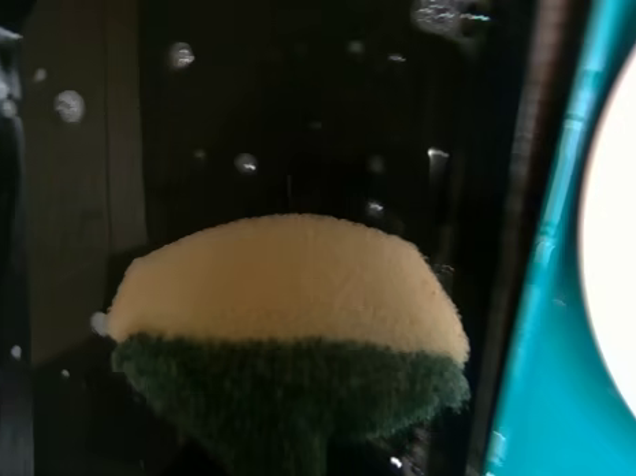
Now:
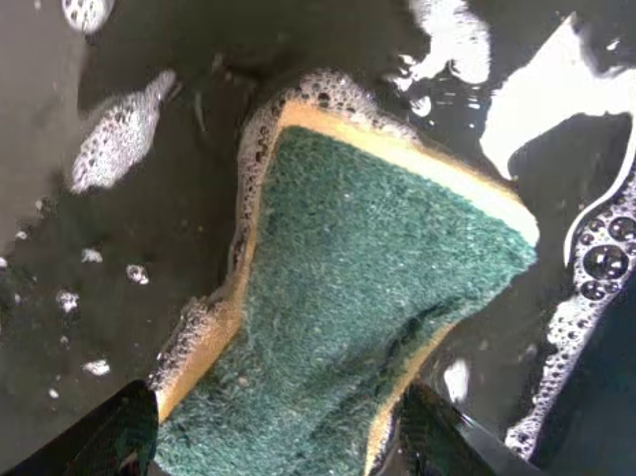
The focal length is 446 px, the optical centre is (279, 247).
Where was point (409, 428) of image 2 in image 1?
on the gripper
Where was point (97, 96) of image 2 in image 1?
[84, 216]
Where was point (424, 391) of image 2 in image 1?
on the gripper
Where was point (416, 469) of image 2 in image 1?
on the gripper
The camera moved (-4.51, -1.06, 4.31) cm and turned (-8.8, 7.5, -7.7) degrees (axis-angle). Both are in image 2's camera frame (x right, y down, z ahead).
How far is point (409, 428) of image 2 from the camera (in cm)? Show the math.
In image 1: it moves with the camera, so can't triangulate
Estimated depth ≈ 9.2 cm
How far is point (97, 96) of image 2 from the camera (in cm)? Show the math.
In image 1: (84, 216)
Lens distortion: small
Corrected for the turn = (84, 216) rotated by (8.8, -7.5, 7.7) degrees = (14, 108)
Disparity in x = 14 − 97 = -83 px
Pixels from centre = 14 − 279 = -265 px
Depth = (focal length × move right − pixels from centre × move ahead) ÷ disparity = (446 × (-4.51) − (-265) × 4.31) ÷ (-83) = (-2011.46 − (-1142.15)) ÷ (-83) = -869.31 ÷ (-83) = 10.5 cm
